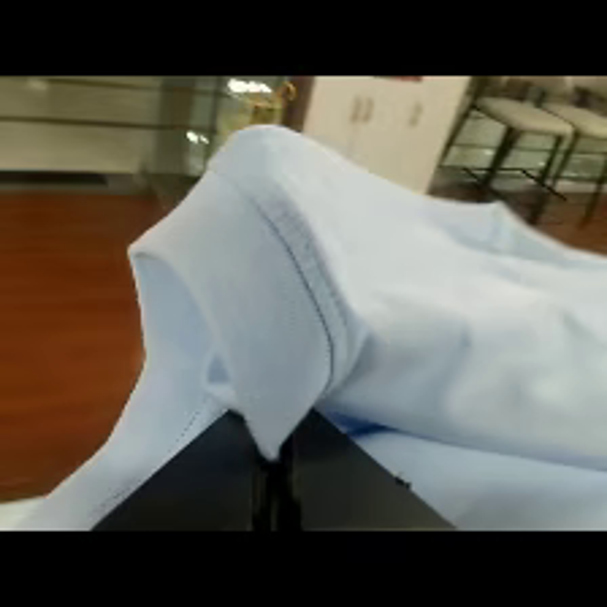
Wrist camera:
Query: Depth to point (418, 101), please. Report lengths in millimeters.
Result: About 2854 mm
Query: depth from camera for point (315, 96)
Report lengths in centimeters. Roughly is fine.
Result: About 252 cm
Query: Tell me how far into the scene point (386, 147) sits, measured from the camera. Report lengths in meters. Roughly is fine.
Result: About 2.91 m
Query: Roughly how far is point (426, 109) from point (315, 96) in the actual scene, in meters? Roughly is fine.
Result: About 0.65 m
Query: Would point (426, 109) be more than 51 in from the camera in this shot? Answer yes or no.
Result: Yes
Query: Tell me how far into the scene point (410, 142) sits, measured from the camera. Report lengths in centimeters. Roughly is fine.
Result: About 298 cm
